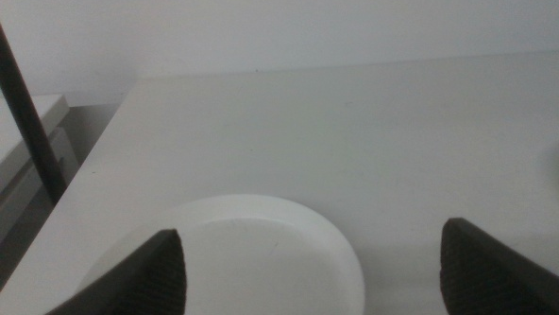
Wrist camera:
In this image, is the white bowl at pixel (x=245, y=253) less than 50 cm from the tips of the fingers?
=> Yes
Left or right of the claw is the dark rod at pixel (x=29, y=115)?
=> Left
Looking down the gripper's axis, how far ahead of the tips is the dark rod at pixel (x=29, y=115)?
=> 0.268 m
